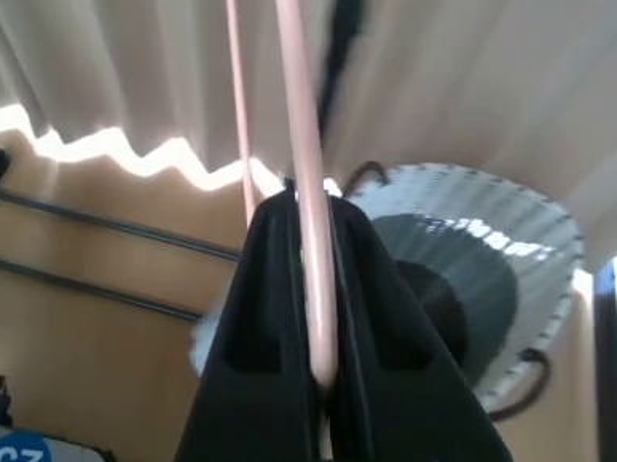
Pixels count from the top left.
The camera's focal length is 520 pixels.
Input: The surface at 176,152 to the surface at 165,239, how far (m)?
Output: 0.21
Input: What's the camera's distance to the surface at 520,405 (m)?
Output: 1.08
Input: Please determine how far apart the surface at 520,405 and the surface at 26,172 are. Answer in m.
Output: 1.18
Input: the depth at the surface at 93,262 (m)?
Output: 1.09
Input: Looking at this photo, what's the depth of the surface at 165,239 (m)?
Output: 1.12
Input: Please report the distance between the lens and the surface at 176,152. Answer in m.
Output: 1.19
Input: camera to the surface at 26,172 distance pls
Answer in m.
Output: 1.15
